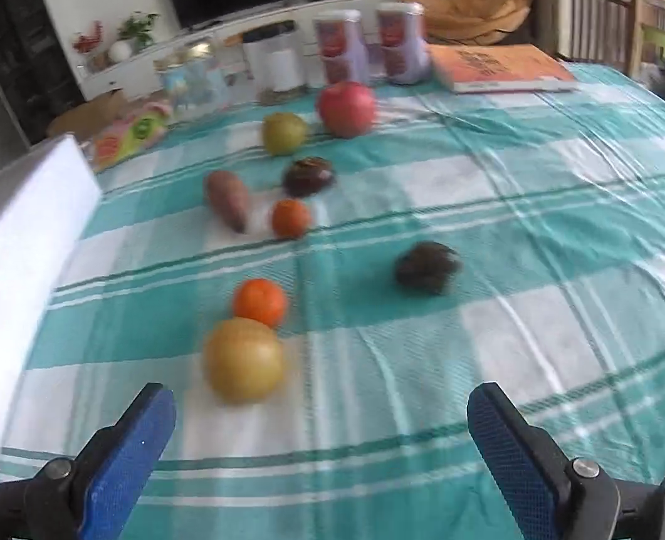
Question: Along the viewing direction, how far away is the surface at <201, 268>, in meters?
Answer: The depth is 0.30 meters.

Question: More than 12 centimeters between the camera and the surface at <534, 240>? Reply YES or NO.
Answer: YES.

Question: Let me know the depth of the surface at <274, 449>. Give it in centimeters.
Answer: Depth: 19 centimeters.

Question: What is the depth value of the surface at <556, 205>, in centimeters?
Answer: About 28 centimeters from the camera.

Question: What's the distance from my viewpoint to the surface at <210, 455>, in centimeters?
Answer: I'd estimate 19 centimeters.

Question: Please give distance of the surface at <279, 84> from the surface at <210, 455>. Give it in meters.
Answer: Around 0.48 meters.

